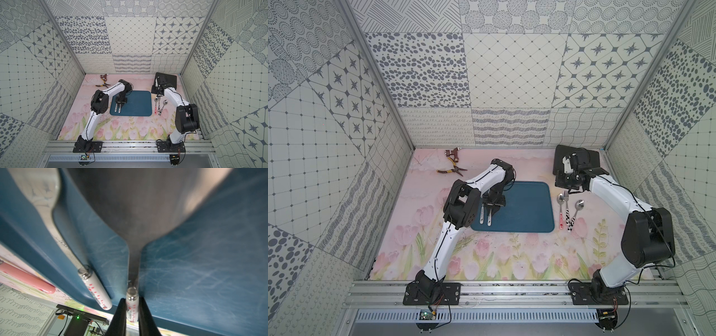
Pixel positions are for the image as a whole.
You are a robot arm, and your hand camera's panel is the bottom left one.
sideways alignment to the pink handle at x=29, y=278 (cm; positive means right)	-16.3
the pink handle at x=29, y=278 depth from viewpoint (cm)	14.7
